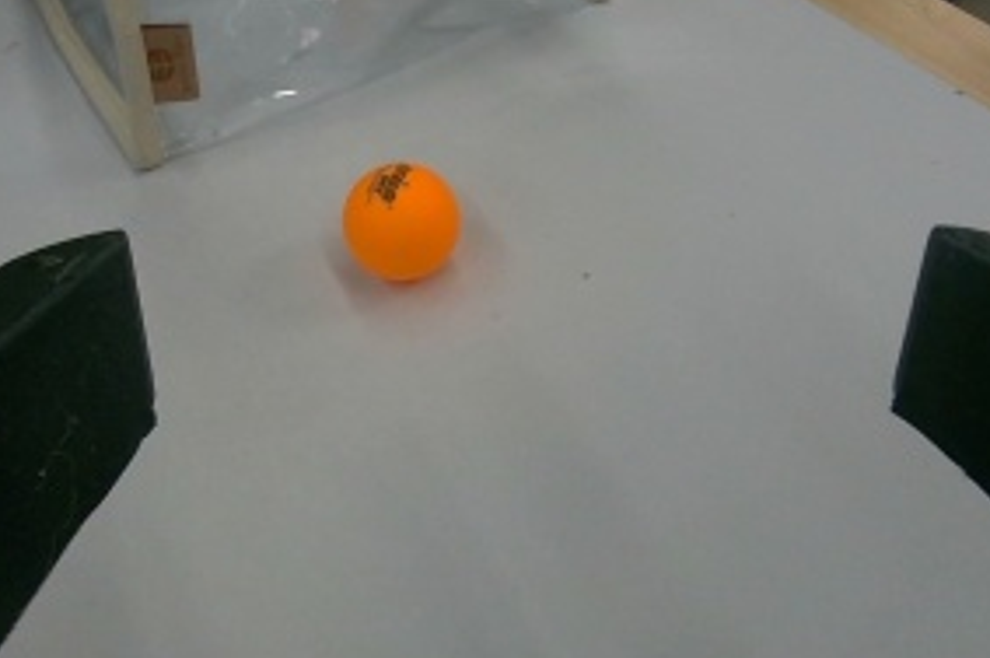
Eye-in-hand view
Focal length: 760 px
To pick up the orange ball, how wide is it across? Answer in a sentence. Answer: It measures about 0.038 metres.
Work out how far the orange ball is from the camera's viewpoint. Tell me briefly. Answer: Somewhere near 0.244 metres.
